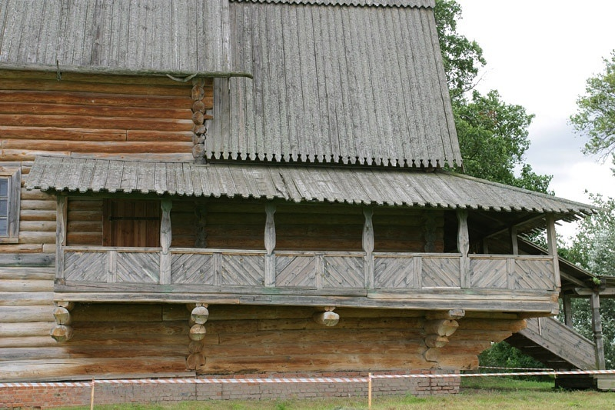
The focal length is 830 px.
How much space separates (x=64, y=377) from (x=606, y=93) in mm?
24931

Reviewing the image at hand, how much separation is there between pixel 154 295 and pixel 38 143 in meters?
4.05

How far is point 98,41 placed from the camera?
1711 cm

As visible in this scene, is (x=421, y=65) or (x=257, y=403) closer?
(x=257, y=403)

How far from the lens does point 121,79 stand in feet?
54.6

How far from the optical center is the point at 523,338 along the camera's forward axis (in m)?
20.1

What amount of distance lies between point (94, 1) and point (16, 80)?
2.85 m

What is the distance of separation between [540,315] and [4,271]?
10.5 meters

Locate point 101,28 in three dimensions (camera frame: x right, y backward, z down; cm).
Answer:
(-433, -1742, -371)

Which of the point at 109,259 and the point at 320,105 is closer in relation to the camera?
the point at 109,259

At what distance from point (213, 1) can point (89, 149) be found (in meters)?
4.65

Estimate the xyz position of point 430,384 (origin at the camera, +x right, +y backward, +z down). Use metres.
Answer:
(2.53, -16.97, 3.68)

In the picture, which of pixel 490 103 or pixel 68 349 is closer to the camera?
pixel 68 349

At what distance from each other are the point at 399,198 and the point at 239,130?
155 inches

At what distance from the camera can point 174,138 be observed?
1677 cm

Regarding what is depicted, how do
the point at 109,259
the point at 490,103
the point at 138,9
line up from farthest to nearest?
the point at 490,103 > the point at 138,9 > the point at 109,259

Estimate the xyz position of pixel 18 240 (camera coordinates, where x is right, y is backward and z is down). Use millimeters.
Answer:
(-5539, -15867, 679)

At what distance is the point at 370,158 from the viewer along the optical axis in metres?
17.5

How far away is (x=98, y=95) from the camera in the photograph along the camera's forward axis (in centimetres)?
1661

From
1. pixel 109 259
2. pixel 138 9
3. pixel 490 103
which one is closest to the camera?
pixel 109 259

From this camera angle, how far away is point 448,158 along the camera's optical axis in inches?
707

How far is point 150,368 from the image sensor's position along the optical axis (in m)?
16.0

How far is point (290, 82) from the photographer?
18.7 m
